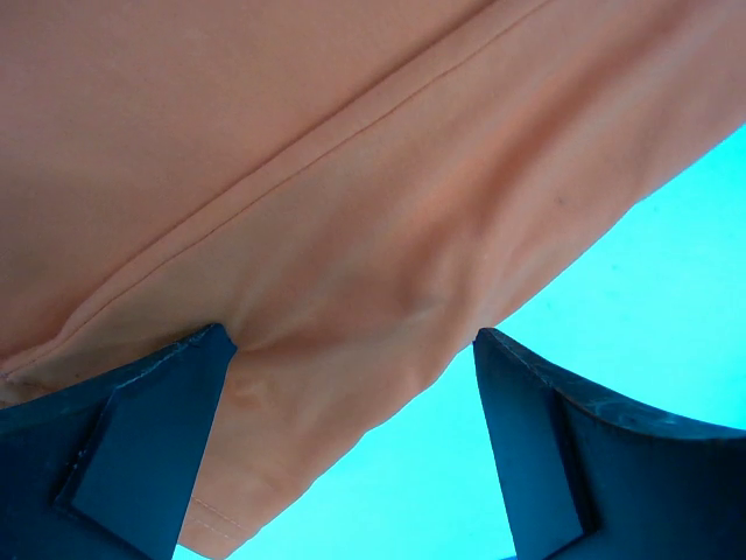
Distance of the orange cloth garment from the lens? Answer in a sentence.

The orange cloth garment appears at a camera distance of 13.5 cm.

